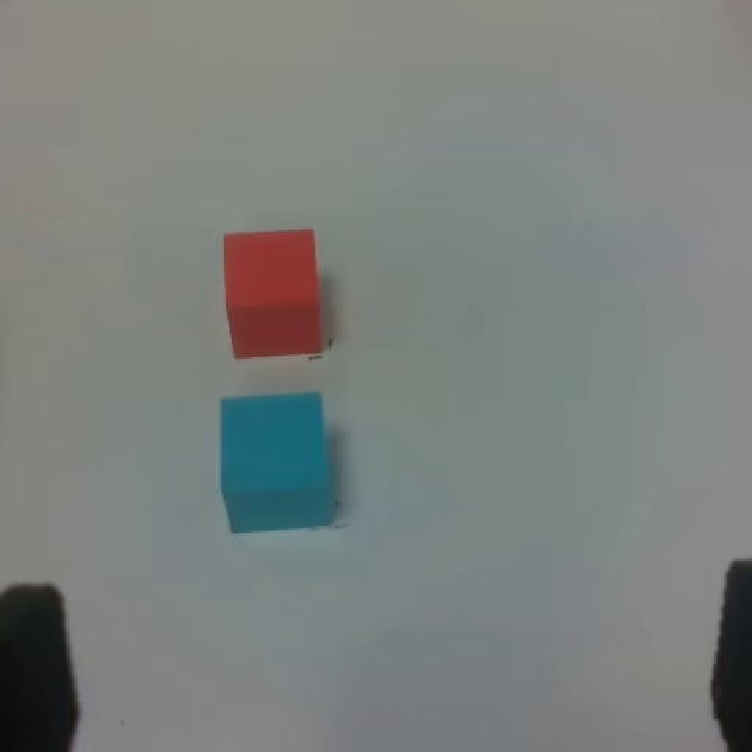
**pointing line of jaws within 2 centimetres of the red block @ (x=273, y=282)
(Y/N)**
N.

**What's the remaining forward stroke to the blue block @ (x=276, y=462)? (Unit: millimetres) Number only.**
220

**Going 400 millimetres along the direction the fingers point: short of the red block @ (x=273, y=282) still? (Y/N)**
N.

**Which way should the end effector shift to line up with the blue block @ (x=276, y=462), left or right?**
left

